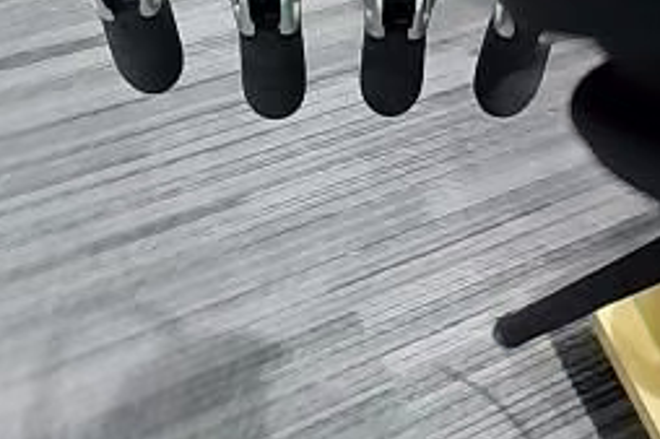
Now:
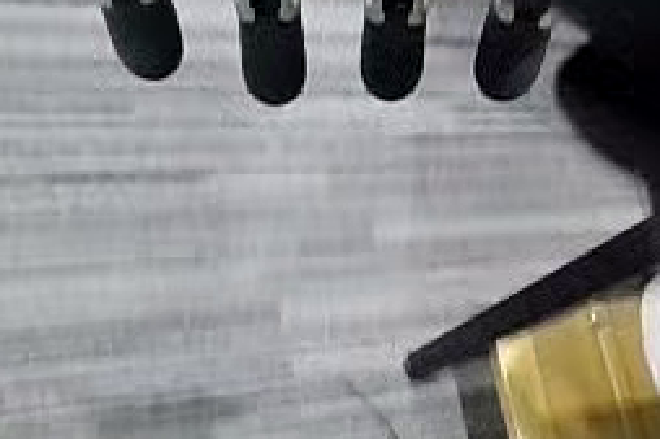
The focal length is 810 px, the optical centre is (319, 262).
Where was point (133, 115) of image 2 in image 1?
[154, 157]
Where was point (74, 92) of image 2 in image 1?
[87, 149]
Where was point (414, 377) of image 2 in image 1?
[508, 346]
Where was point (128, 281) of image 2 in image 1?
[202, 328]
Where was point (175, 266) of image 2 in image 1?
[243, 299]
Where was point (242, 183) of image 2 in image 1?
[283, 192]
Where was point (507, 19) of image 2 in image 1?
on the gripper
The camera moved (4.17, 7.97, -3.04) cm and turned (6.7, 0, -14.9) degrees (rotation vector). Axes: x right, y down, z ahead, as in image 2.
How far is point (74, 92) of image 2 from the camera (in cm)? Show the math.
In image 1: (87, 149)
Lens distortion: small
Without the rotation = (87, 149) rotated by (-6.7, 0, 14.9) degrees = (114, 188)
Parallax in y = 188 − 92 = 96 px
Pixels from centre = 188 − 262 = -74 px
Depth = (focal length × move down − pixels from centre × move ahead) ÷ parallax = (810 × 7.97 − (-74) × (-3.04)) ÷ 96 = (6455.7 − 224.96) ÷ 96 = 6230.74 ÷ 96 = 64.9 cm
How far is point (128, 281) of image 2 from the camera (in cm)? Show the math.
In image 1: (202, 328)
Lens distortion: small
Without the rotation = (202, 328) rotated by (-6.7, 0, 14.9) degrees = (175, 391)
Parallax in y = 391 − 281 = 110 px
Pixels from centre = 391 − 262 = 129 px
Depth = (focal length × move down − pixels from centre × move ahead) ÷ parallax = (810 × 7.97 − 129 × (-3.04)) ÷ 110 = (6455.7 − (-392.16)) ÷ 110 = 6847.86 ÷ 110 = 62.3 cm
